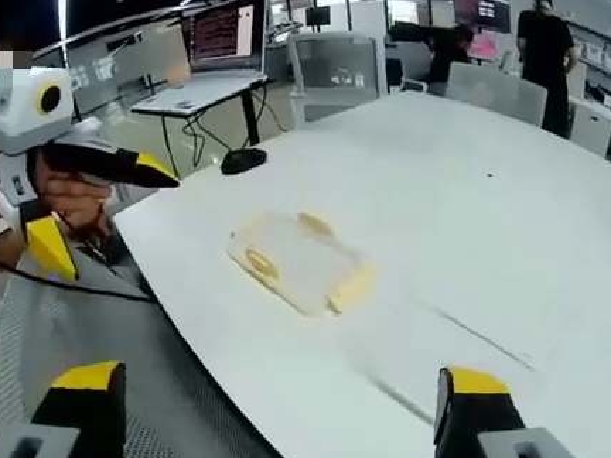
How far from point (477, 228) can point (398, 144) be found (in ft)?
1.012

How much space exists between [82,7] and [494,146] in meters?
5.222

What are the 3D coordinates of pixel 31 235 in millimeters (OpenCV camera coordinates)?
(-170, 6, 128)

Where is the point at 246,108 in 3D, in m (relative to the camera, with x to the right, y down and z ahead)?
(-0.183, -0.390, 0.891)

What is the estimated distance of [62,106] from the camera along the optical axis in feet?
0.565

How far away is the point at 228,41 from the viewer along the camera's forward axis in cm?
70.3

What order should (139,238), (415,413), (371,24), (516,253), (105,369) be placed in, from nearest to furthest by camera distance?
(105,369), (415,413), (516,253), (139,238), (371,24)

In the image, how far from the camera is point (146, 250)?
0.412 metres

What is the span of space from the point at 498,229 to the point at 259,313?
36.4 cm

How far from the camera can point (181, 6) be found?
11.294ft

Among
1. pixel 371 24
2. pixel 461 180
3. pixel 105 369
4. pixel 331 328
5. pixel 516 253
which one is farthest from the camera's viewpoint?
pixel 371 24

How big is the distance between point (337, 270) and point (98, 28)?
5.080 m

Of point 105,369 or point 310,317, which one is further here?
point 310,317

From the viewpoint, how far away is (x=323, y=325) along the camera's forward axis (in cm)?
29.9

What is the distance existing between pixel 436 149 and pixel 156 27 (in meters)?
4.879

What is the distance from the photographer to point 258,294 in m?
0.338

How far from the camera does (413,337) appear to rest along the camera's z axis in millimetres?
277

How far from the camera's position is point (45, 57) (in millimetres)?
2619

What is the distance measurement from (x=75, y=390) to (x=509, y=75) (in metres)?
1.374

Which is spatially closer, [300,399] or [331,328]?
[300,399]

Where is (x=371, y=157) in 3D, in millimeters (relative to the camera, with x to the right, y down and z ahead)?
(137, -145, 590)

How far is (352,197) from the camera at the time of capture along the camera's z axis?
1.582 feet
